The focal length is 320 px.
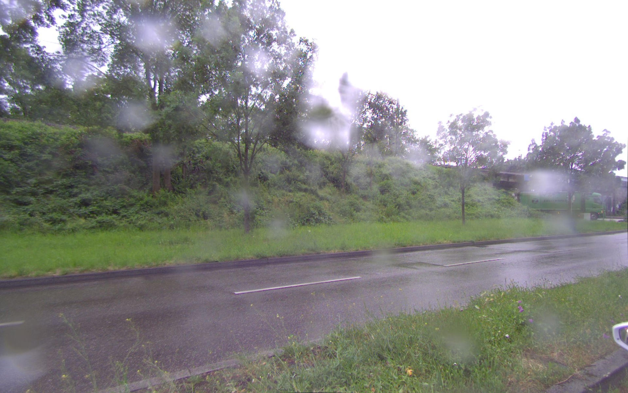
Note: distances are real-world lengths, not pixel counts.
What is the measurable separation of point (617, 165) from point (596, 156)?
4.94 meters

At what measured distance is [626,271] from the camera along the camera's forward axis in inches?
230

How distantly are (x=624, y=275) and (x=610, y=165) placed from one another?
27358mm

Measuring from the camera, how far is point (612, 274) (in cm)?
595

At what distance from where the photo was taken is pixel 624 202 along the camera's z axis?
223 ft

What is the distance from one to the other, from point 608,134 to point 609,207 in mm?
56631

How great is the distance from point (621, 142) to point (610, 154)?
1084 millimetres

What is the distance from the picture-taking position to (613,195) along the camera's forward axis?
223 feet

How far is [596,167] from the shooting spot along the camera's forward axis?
2928 cm

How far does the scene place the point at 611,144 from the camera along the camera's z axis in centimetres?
2629

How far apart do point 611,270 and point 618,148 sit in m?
27.9

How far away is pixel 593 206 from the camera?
4397 centimetres

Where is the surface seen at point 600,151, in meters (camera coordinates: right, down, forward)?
(23.02, -3.72, 26.09)

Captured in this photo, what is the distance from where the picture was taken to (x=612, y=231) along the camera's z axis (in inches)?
921

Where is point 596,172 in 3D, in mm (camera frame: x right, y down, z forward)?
(22411, -2017, 25776)

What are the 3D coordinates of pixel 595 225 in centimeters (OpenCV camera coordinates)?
(1965, 182, 2270)

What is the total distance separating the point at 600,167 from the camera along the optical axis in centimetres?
2618

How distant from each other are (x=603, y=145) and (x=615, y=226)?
275 inches
